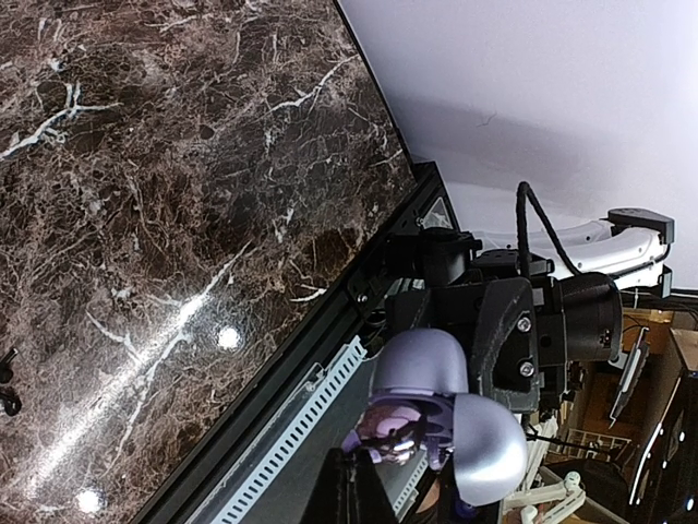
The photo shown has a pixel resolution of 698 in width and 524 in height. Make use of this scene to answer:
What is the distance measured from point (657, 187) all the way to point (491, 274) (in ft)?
1.297

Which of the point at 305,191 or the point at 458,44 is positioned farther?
the point at 458,44

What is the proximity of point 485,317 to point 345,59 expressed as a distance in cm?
46.1

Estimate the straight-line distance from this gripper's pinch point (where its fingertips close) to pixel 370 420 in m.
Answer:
0.013

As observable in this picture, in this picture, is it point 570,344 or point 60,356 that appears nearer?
point 570,344

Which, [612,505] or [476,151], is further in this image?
[612,505]

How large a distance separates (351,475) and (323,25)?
0.527m

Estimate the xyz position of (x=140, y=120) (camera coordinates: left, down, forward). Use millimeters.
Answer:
(184, -131, 294)

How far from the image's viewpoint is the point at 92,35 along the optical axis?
246 millimetres

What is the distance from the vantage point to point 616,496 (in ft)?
5.471

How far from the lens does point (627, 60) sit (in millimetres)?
340

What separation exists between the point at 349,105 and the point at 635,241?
401mm

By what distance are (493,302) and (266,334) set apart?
1.010 feet

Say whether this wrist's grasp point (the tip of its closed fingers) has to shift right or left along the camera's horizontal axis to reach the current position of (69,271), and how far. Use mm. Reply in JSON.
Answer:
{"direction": "left", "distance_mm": 230}

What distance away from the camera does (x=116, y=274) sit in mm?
290

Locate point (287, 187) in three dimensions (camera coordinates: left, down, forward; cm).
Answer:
(6.0, -8.7, 42.3)

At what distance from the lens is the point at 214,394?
0.364 metres

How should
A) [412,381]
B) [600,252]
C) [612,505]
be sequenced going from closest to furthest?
[412,381] → [600,252] → [612,505]

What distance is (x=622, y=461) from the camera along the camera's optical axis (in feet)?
6.484

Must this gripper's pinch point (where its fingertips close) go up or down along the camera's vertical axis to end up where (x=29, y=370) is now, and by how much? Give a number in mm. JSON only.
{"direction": "down", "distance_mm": 36}

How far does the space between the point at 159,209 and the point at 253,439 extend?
276 millimetres

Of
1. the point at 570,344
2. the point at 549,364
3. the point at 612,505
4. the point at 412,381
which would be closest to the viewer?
the point at 412,381

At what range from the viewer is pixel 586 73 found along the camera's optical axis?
0.390 metres

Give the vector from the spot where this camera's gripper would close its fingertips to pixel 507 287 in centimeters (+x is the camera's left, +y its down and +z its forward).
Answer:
(-7.3, -4.3, 6.4)

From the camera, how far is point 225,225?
14.51 inches

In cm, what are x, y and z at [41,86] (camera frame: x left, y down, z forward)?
(25.3, -15.0, 22.3)

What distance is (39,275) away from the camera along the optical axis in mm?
239
